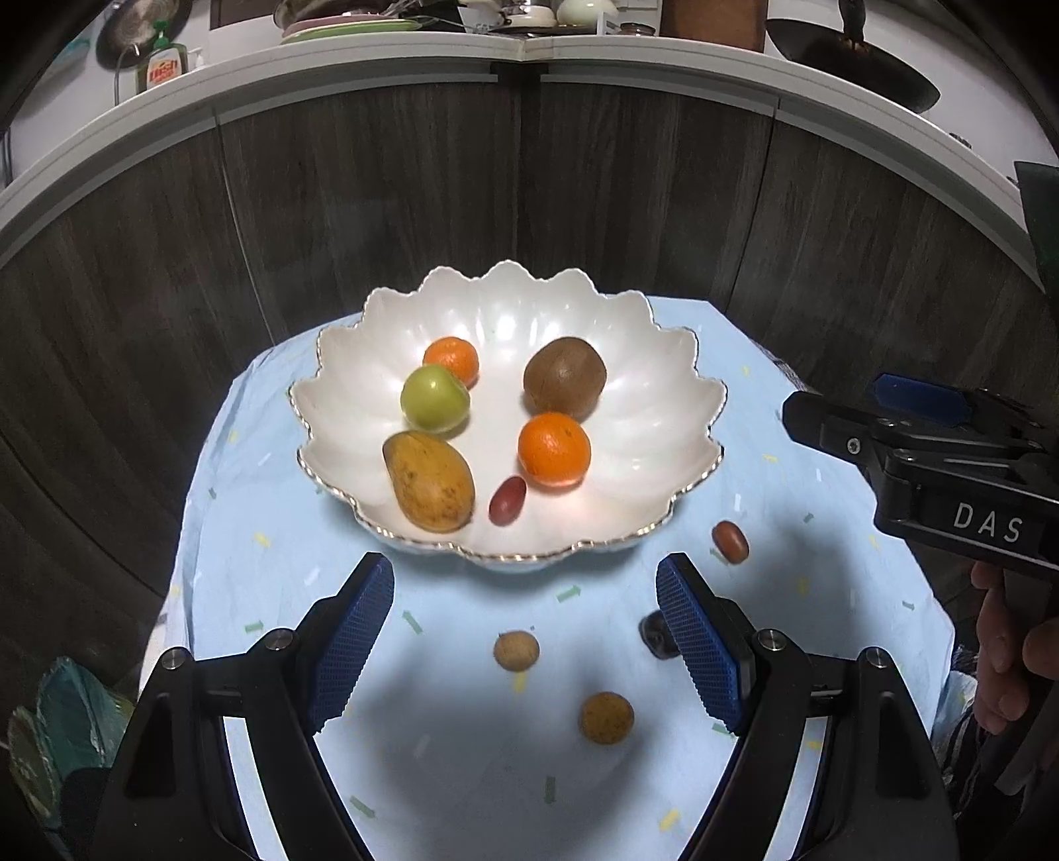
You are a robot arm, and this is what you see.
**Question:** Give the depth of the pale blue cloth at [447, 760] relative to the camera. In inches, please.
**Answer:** ~6.1 in

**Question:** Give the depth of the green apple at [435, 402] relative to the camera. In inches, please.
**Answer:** ~10.2 in

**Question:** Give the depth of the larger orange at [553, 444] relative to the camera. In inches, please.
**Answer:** ~9.4 in

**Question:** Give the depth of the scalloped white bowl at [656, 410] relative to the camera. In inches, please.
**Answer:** ~11.3 in

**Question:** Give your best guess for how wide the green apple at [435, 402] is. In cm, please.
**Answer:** ~4.7 cm

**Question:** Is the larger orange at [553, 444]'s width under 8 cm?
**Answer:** Yes

